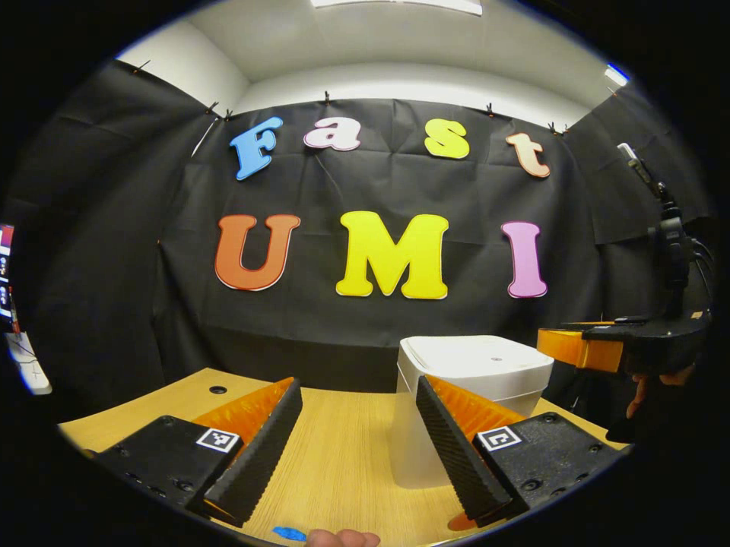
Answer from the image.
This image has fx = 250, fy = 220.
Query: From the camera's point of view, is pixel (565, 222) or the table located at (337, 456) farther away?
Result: Pixel (565, 222).
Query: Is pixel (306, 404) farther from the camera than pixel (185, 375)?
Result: No.
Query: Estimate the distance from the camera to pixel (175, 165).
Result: 25.1 inches.
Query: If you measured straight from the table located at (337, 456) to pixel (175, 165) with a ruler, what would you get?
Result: 45.2 inches.
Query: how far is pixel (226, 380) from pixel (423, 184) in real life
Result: 35.6 inches.
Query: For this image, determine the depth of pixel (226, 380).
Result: 22.0 inches.
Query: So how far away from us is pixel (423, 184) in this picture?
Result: 28.0 inches.
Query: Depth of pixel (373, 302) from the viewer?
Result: 25.6 inches.
